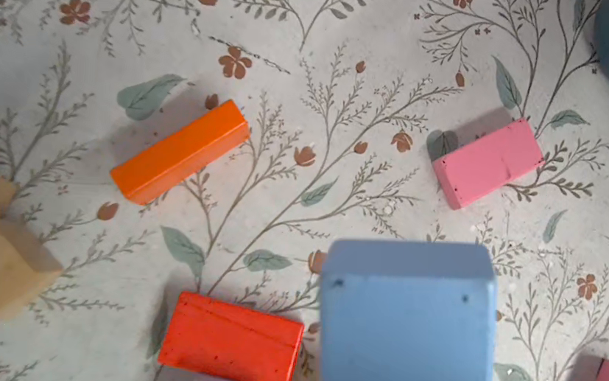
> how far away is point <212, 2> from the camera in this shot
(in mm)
271 millimeters
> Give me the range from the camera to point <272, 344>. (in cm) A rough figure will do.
25 centimeters
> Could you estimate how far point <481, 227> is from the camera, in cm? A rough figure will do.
27 centimeters
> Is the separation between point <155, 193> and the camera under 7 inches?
No
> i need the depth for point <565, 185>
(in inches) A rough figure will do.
11 inches
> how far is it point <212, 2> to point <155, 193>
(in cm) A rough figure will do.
10 centimeters
